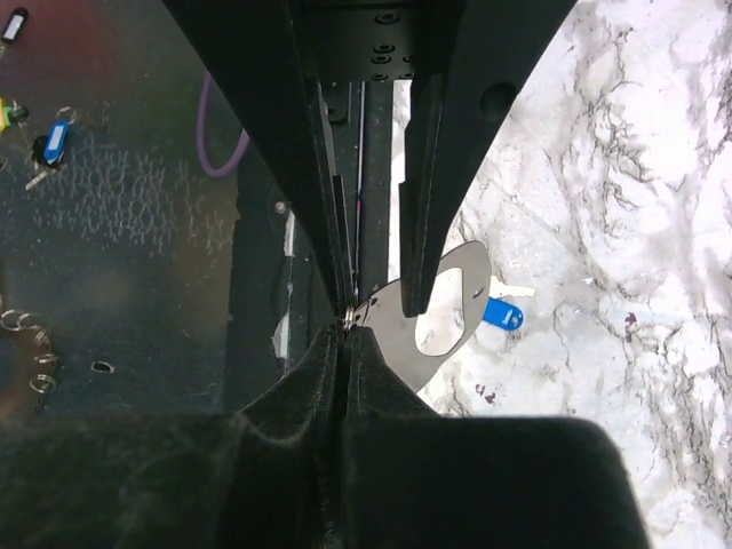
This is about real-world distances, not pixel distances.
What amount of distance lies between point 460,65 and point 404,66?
0.191ft

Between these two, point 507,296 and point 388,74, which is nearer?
point 388,74

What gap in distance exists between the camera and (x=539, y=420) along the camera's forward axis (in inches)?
1.29

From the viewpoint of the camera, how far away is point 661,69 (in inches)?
15.77

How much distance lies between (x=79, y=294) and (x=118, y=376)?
10.0cm

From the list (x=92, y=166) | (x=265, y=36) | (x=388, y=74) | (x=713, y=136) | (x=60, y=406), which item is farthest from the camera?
(x=92, y=166)

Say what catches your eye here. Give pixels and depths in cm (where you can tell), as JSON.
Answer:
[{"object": "key", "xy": [503, 315], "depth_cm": 39.2}, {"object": "keyring", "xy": [349, 324]}]

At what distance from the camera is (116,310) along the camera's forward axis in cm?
46.1

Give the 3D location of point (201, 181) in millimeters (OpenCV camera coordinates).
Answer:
(-174, -100, 463)

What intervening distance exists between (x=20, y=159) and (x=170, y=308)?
0.874 feet

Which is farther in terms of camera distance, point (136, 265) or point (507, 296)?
point (136, 265)

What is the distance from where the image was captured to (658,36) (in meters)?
0.41

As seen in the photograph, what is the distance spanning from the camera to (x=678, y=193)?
38.4 cm

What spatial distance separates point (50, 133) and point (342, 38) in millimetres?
531

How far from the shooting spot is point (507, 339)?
0.39 metres

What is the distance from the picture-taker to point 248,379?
1.399 ft

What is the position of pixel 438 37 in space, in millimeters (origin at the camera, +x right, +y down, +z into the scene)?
(14, -48, 90)

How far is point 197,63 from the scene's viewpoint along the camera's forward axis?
1.589ft
